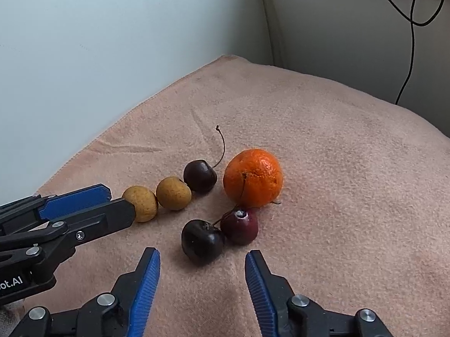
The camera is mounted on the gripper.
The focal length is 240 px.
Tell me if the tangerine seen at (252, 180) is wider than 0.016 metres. yep
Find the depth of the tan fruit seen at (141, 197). 0.165 metres
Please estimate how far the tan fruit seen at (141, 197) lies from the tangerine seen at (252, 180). 0.078 metres
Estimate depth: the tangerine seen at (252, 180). 0.141 metres
